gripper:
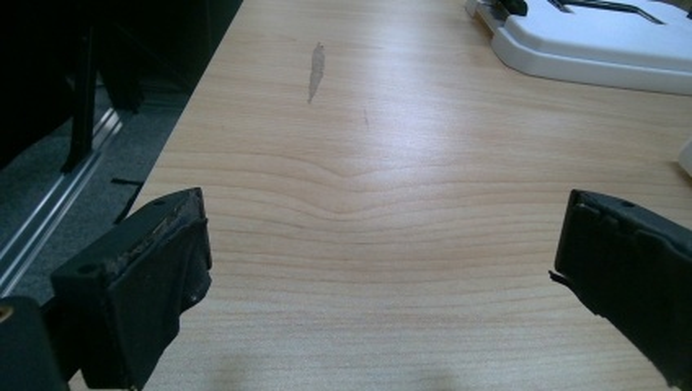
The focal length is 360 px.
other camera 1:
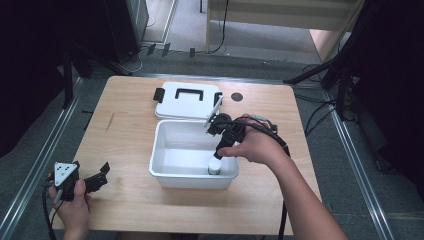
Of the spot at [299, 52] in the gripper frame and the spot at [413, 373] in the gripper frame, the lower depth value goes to the spot at [413, 373] in the gripper frame.
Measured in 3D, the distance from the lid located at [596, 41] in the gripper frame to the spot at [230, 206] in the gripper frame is 11.9 inches.
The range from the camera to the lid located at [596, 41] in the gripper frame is 10.9 inches.
